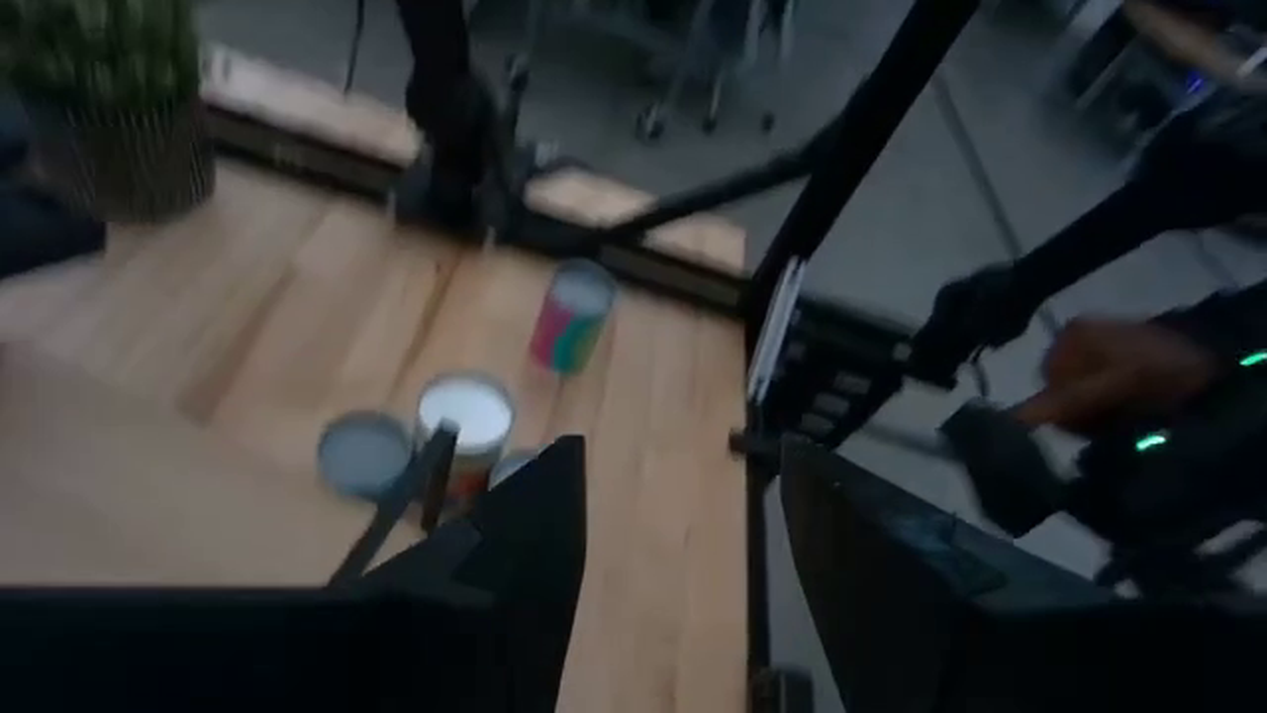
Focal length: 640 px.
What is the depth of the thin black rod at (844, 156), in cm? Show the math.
Physical size ≈ 4.6 cm
Edges: (828, 146), (868, 172)
Apparent size = √((868 - 828)² + (172 - 146)²) = 48 px
Distance = focal length × physical size / apparent size = 640 × 4.6 / 48 = 61.3 cm
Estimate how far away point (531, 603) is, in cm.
6.7
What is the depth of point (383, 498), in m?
0.458
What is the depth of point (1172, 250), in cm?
399.7
